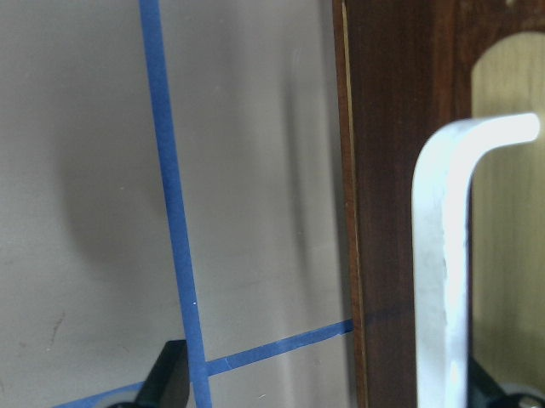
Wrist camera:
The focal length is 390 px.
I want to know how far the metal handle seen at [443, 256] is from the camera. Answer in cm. 12.4 cm
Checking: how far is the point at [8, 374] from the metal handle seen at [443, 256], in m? 0.221 m
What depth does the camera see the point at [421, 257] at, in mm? 132 mm
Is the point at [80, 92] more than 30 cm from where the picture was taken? No
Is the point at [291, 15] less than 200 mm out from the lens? No
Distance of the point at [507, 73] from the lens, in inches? 5.5 in
